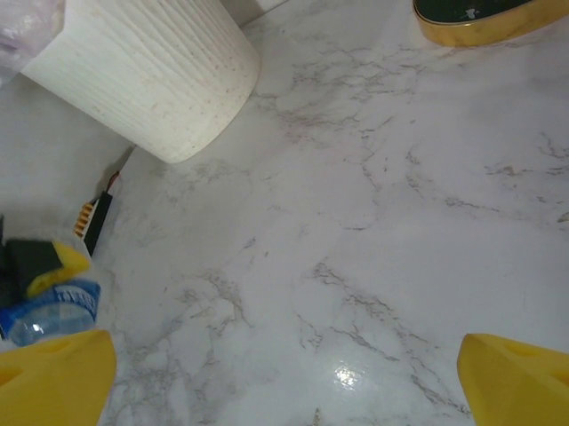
distance from camera to pixel x=139, y=160?
63.0 centimetres

Roughly how far is pixel x=131, y=240 from pixel x=479, y=375 in the actual scene?
46.8 centimetres

Give the 3D distance separating pixel x=339, y=272 and pixel x=139, y=160.
51.5 centimetres

distance from camera to pixel x=251, y=410?
22.3 centimetres

Depth difference? pixel x=339, y=272 vs. pixel x=479, y=375.
15.0 centimetres

From where this photo was taken, how far away is pixel x=131, y=240?
47.6 centimetres

Is pixel x=527, y=347 nearer to the point the photo was taken from than pixel x=110, y=69? Return a boolean.
True

